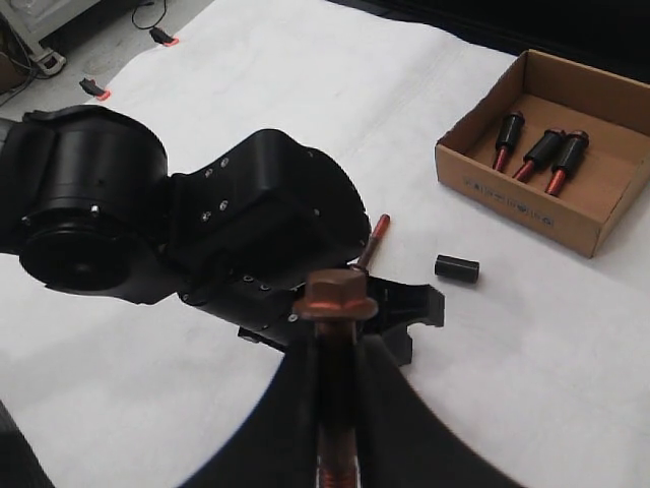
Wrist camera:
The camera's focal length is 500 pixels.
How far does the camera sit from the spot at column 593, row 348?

~14 inches.

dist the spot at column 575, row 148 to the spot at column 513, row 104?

~3 inches.

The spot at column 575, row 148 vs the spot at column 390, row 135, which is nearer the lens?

The spot at column 575, row 148.

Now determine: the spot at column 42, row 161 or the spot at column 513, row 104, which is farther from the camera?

The spot at column 513, row 104.

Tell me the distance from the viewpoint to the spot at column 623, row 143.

~17 inches.

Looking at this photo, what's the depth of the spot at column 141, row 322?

~18 inches.

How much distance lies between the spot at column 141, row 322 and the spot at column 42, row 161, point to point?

~11 inches.

